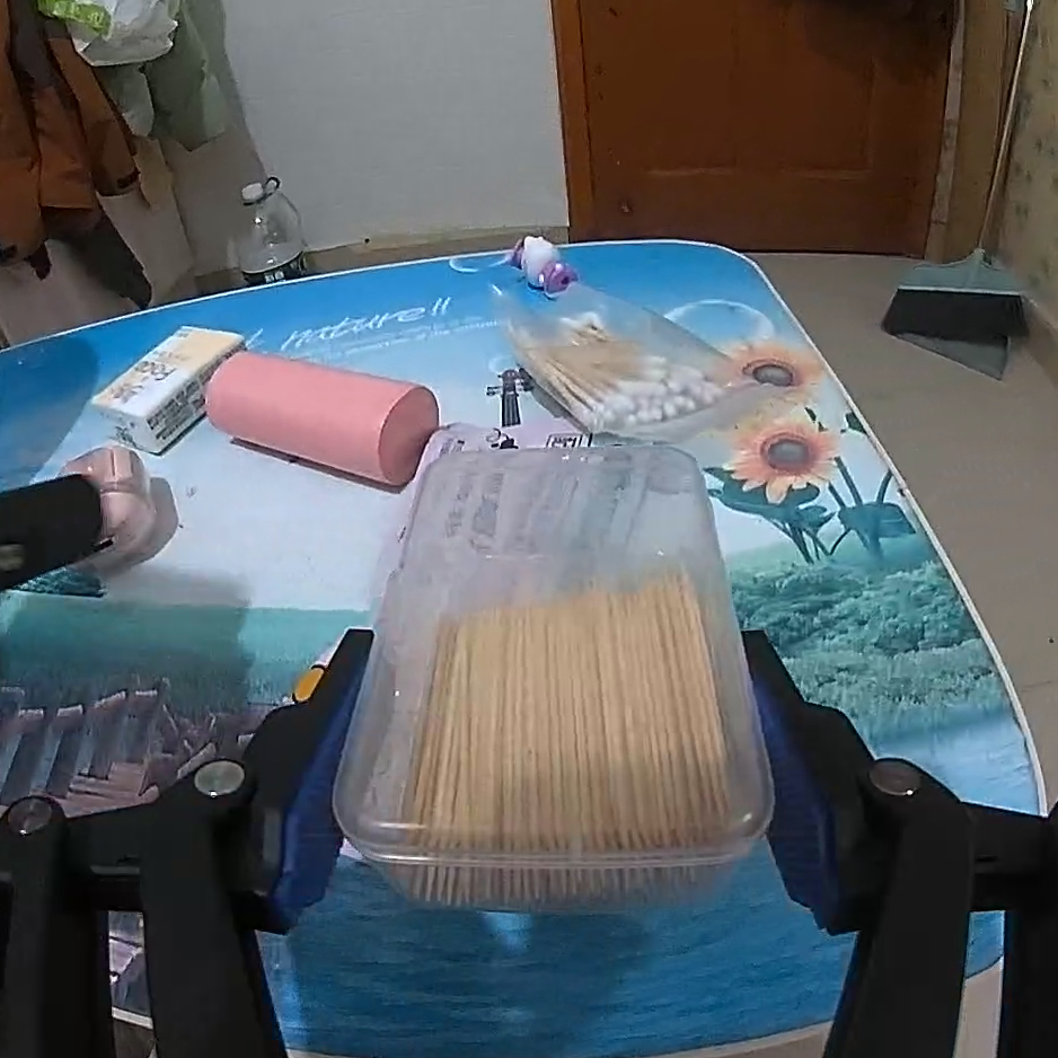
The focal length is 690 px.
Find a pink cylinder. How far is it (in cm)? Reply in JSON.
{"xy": [367, 426], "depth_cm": 21.0}
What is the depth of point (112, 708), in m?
0.158
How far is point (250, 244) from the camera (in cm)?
148.8
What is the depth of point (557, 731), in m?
0.096
